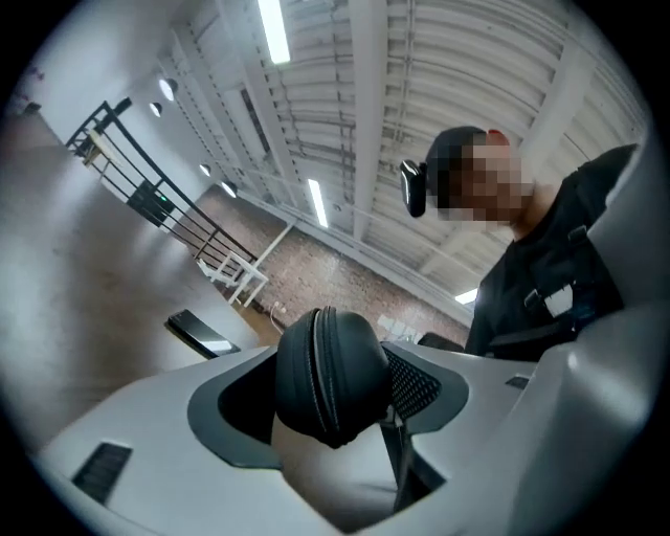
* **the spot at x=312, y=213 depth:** 4.29 m
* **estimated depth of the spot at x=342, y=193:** 3.11 m
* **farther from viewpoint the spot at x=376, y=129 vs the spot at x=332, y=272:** The spot at x=332, y=272
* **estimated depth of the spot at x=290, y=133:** 2.43 m
